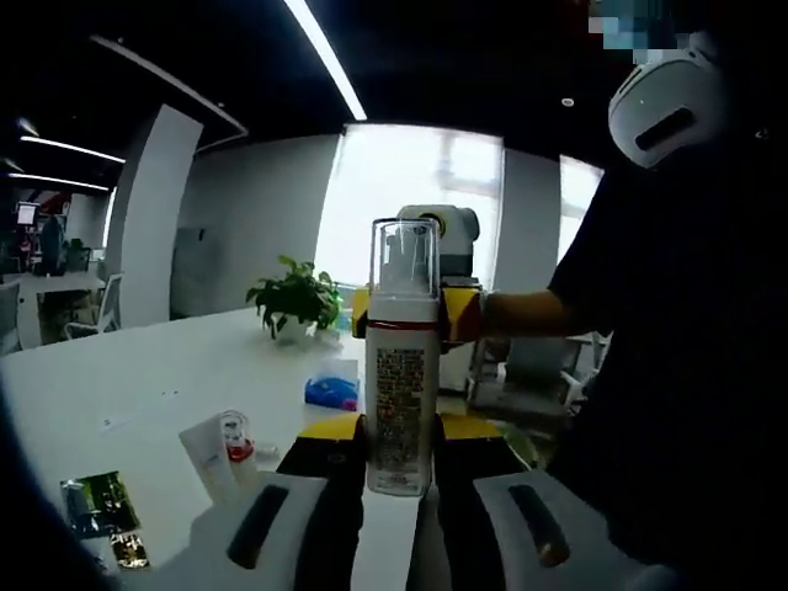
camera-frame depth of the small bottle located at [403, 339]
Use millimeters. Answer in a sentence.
The small bottle located at [403, 339] is at a depth of 89 millimeters.
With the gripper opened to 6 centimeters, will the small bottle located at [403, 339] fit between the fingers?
Yes.
